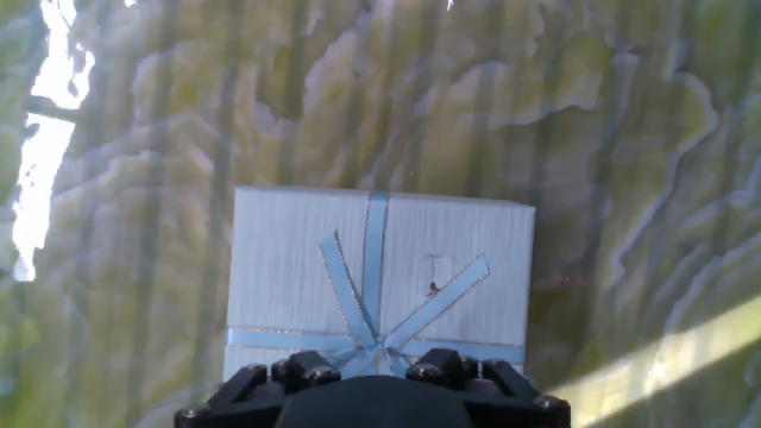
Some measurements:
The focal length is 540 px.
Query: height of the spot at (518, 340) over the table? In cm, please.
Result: about 7.2 centimetres
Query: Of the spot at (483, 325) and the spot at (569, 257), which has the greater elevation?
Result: the spot at (483, 325)
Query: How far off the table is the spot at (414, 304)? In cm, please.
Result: about 7.2 centimetres
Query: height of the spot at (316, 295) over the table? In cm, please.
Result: about 7.3 centimetres
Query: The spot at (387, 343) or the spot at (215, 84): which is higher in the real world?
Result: the spot at (387, 343)
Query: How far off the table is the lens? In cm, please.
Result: about 32.4 centimetres
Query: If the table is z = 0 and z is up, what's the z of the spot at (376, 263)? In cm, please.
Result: about 7.2 centimetres
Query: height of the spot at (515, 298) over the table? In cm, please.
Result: about 7.2 centimetres
